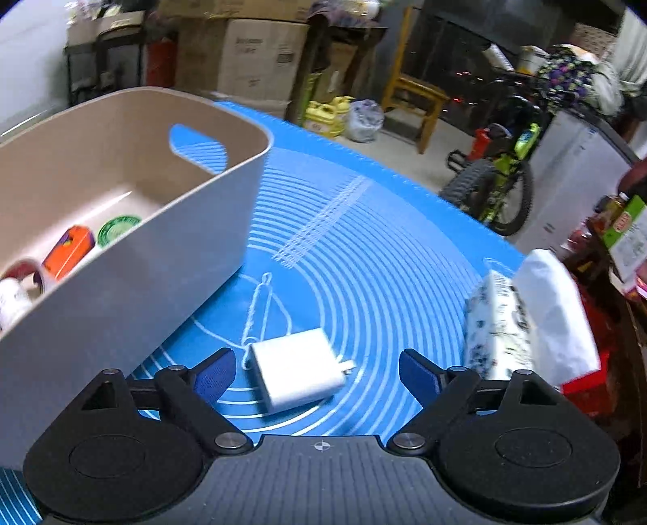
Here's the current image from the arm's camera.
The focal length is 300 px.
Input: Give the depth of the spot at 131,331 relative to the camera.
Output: 14.0 cm.
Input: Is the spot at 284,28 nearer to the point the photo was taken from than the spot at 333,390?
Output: No.
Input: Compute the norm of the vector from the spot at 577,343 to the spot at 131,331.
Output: 29.0 cm.
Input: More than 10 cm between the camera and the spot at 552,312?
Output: Yes.
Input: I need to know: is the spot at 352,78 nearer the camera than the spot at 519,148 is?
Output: No.
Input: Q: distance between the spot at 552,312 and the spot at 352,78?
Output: 174.7 cm.
